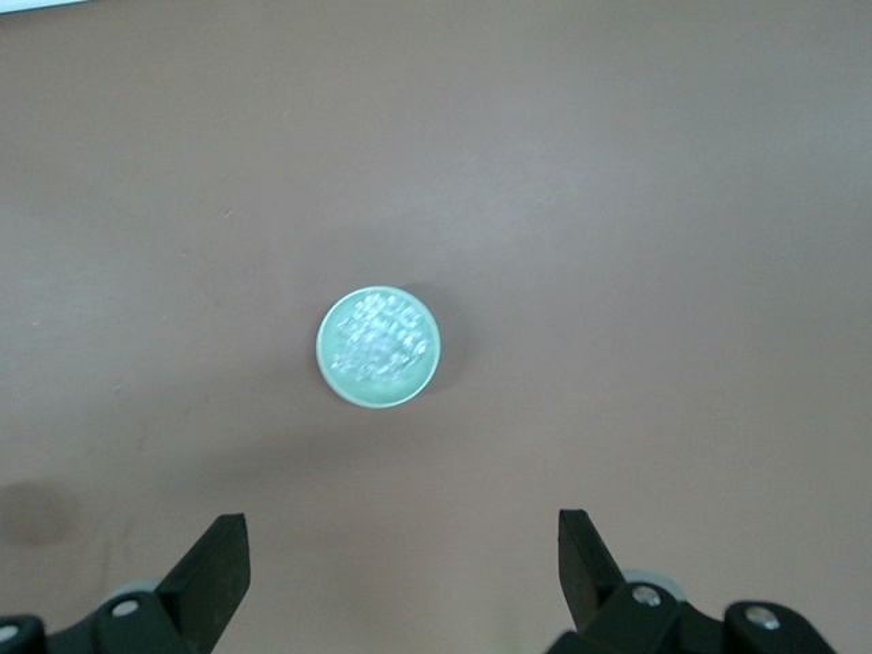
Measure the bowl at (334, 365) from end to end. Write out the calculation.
Actual size: about 13.7 cm
Opposite edges: (316, 347), (440, 347)
Size in the image = 440 - 316 = 124 px
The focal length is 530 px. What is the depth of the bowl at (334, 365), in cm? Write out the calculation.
Distance = focal length * actual size / size in the image = 530 * 13.7 / 124 = 58.6 cm
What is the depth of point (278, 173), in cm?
60.9
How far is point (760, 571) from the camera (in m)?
0.68
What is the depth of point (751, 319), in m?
0.65
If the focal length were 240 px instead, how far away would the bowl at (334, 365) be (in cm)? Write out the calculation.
Distance = focal length * actual size / size in the image = 240 * 13.7 / 124 = 26.5 cm
